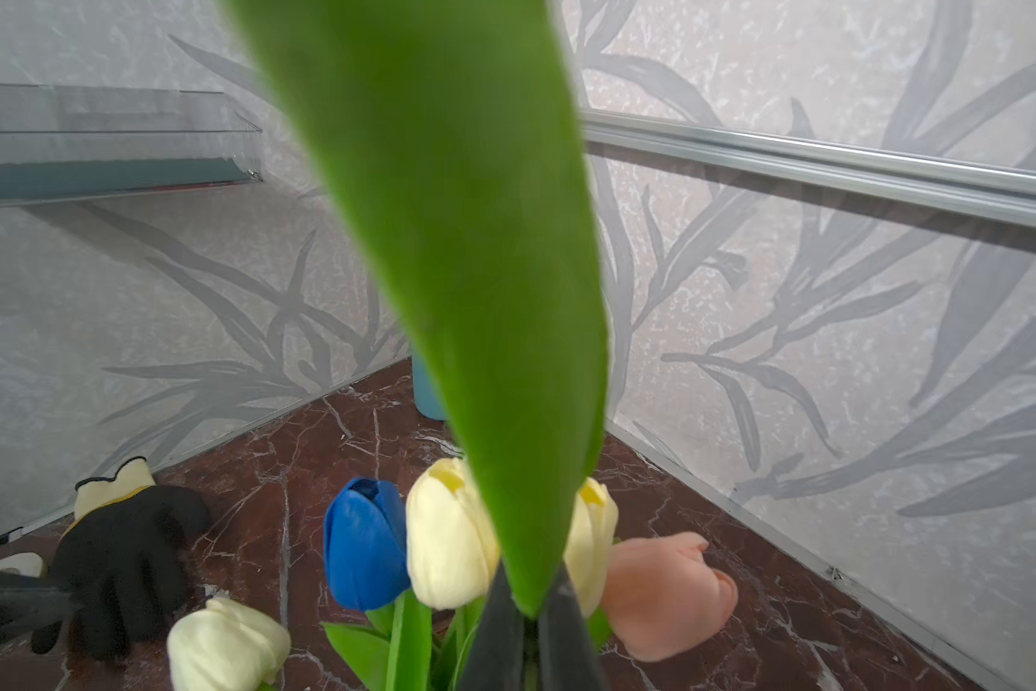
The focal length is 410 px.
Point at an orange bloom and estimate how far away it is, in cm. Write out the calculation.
Location: (667, 601)
Opposite edges: (608, 618), (711, 568)
Apparent size = √((711 - 608)² + (618 - 568)²) = 114 px
Real size ≈ 3.8 cm
Depth = focal length · real size / apparent size = 410 · 3.8 / 114 = 13.7 cm
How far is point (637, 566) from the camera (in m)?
0.14
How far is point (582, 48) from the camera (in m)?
0.49
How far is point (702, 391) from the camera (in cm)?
53.3
